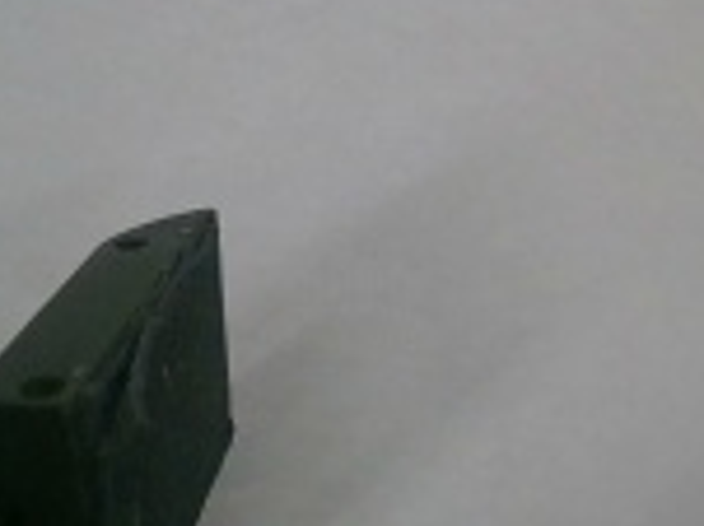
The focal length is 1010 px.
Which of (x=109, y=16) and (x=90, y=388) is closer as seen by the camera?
(x=90, y=388)

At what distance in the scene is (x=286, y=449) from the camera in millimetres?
136

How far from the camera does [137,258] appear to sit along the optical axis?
0.089m

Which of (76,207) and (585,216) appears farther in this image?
(585,216)

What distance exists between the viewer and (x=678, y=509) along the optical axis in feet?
0.487

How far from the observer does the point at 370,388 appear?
0.142m

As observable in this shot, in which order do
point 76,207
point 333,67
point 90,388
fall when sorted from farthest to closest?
point 333,67
point 76,207
point 90,388

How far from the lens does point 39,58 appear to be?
0.485ft

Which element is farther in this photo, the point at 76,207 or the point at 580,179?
the point at 580,179

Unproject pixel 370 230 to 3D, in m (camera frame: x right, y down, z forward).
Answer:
(0.003, -0.005, 0.152)

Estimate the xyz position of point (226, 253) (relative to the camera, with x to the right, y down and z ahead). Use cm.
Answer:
(-1.7, -0.1, 14.5)

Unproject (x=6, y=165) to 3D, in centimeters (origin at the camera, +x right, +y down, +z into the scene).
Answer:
(-4.6, -1.3, 14.0)

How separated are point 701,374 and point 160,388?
0.105 m

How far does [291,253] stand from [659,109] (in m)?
0.076

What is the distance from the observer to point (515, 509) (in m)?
0.141

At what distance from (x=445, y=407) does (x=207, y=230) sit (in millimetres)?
61

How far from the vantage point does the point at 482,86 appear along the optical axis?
0.556 ft

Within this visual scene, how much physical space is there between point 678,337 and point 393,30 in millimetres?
69

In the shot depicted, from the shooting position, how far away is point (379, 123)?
0.526 feet

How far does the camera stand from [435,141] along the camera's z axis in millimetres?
162

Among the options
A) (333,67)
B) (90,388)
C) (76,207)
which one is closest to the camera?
(90,388)

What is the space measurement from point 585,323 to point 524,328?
0.42 inches

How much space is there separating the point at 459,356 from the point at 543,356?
14 millimetres
